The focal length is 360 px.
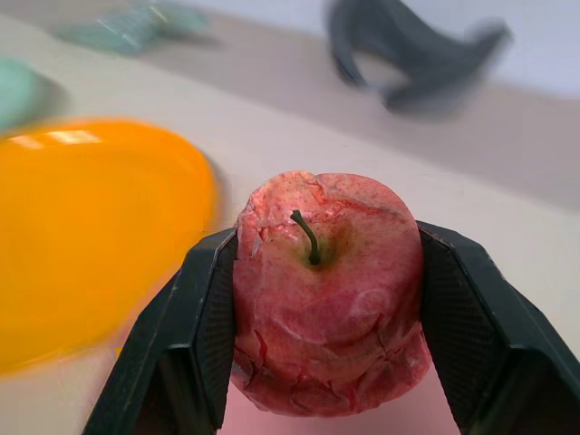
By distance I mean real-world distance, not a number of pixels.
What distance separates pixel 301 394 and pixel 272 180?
5.7cm

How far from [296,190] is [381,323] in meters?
0.043

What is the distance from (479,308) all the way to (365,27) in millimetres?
401

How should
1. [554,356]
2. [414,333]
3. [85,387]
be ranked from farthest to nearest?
1. [85,387]
2. [414,333]
3. [554,356]

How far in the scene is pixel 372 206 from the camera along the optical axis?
93mm

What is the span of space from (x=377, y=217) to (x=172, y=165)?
0.714 ft

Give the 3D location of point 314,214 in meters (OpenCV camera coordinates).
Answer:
(0.007, -0.001, 0.096)

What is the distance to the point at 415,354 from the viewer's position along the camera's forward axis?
8.4 cm

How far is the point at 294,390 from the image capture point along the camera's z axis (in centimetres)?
7.8

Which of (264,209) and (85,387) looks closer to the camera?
(264,209)

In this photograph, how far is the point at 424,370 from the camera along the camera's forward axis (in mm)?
86

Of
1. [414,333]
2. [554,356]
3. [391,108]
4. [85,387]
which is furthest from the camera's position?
[391,108]

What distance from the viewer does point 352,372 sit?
75 mm

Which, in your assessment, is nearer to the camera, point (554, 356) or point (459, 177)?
point (554, 356)

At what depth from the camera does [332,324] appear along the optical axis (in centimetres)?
7.2

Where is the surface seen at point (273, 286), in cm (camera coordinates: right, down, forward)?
(-0.3, 1.5, 7.9)

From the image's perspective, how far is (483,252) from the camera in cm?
7.1

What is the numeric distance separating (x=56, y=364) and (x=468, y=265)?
0.197 m

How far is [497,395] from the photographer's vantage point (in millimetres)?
60

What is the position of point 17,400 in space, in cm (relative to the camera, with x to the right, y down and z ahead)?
(-12.6, 8.6, 16.7)

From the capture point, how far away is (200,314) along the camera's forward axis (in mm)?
63

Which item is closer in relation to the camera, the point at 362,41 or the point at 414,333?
the point at 414,333
